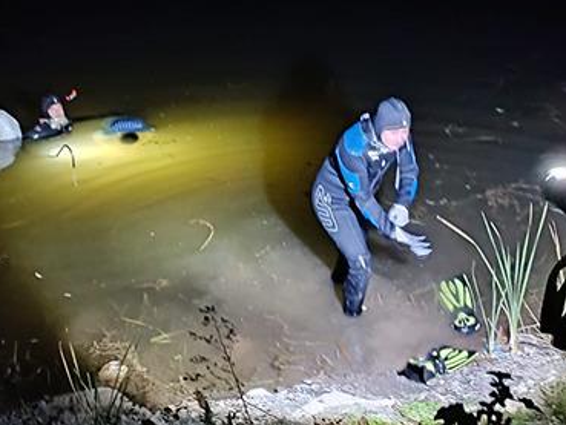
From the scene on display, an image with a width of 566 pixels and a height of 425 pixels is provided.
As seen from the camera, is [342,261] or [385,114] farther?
[342,261]

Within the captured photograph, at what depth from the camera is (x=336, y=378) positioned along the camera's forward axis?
6.33 m

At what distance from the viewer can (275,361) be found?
21.4ft

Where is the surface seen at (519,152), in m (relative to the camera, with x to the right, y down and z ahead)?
(2.82, -0.72, 9.55)

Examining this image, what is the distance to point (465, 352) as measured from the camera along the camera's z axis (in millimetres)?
6298

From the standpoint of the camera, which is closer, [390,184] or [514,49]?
[390,184]

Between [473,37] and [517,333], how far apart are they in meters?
9.02

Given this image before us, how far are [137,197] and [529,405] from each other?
639 centimetres

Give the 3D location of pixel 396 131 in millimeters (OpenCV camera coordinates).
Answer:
(885, -638, 6166)

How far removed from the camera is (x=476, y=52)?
13383 mm

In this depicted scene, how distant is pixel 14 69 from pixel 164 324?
23.5 feet

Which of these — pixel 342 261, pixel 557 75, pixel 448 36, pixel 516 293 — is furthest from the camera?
pixel 448 36

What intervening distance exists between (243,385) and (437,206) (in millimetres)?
3356

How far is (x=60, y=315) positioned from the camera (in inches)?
266

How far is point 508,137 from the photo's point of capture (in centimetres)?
998

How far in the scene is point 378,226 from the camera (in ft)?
21.7

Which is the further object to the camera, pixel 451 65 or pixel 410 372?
pixel 451 65

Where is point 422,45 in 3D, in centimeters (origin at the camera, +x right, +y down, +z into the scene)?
(246, -296, 1389)

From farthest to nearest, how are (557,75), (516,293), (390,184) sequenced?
(557,75), (390,184), (516,293)

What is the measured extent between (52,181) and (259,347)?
365 centimetres

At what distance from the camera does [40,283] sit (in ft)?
23.4

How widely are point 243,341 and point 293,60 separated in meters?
7.48

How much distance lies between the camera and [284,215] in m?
8.41
